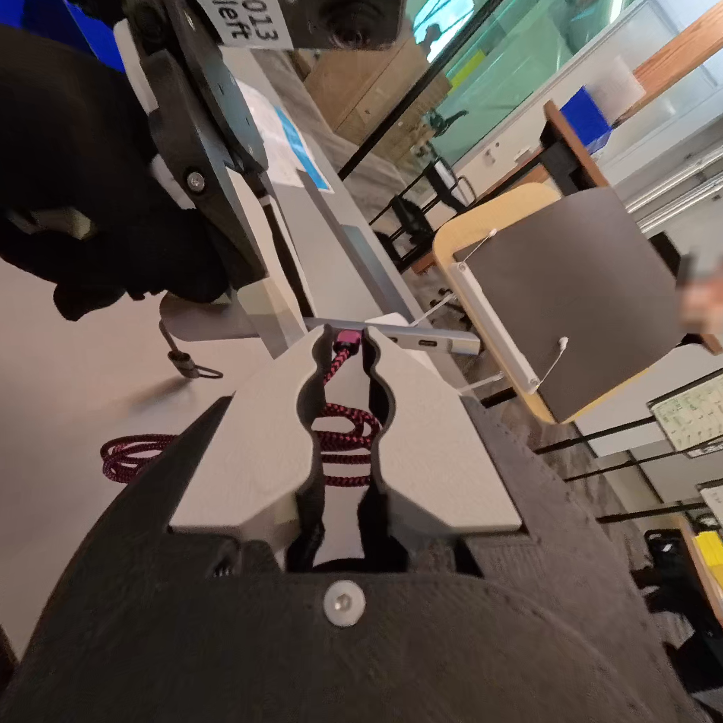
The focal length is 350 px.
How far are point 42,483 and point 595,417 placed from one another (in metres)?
5.12

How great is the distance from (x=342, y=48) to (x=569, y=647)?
0.20 m

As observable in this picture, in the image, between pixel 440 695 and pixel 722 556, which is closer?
pixel 440 695

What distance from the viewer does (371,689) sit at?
42 mm

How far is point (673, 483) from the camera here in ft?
14.55

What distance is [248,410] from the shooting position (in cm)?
8.8

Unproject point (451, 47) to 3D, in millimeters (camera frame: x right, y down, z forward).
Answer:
(388, -1386, 1561)

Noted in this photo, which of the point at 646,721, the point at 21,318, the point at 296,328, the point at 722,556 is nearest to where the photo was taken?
the point at 646,721

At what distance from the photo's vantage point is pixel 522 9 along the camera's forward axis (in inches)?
142.70

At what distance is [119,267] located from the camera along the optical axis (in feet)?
0.44

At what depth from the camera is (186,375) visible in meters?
0.31

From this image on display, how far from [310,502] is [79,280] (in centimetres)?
14.8

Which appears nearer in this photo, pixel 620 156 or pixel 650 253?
pixel 650 253

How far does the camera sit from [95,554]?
56 millimetres

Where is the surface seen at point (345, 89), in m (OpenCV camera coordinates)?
(-0.159, -2.364, 3.035)

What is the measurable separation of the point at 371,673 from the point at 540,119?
4.53 metres

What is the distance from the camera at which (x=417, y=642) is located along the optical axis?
0.151 ft

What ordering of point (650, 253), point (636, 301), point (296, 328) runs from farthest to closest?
1. point (650, 253)
2. point (636, 301)
3. point (296, 328)

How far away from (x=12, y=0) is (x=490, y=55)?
4.39 metres

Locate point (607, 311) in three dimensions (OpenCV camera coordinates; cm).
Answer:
(37.1, -7.5, 54.6)

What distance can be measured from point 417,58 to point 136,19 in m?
3.81

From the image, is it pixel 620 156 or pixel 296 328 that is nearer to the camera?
pixel 296 328

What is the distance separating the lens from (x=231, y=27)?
139 mm
